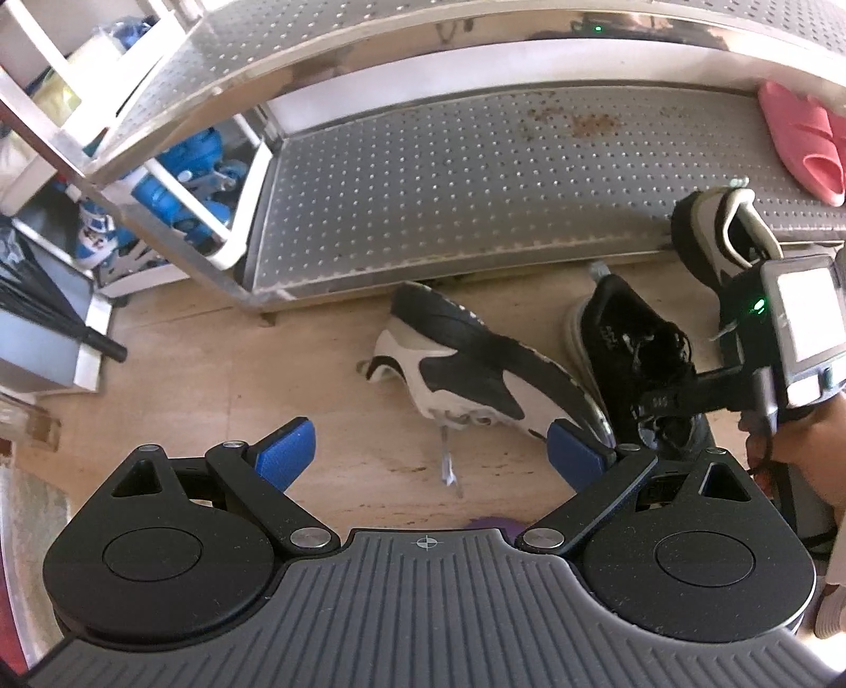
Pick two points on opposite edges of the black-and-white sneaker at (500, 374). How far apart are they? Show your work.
True span ~ 8.5 cm
Endpoints: (471, 423), (520, 342)
Apparent span = sqrt((520 - 471)**2 + (423 - 342)**2) = 95 px
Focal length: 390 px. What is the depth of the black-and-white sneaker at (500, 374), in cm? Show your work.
Depth = focal length * true span / apparent span = 390 * 8.5 / 95 = 34.9 cm
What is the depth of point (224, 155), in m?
0.49
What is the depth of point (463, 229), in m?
0.42
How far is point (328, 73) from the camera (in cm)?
17.7
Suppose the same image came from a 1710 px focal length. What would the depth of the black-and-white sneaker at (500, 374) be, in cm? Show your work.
Depth = focal length * true span / apparent span = 1710 * 8.5 / 95 = 153.0 cm
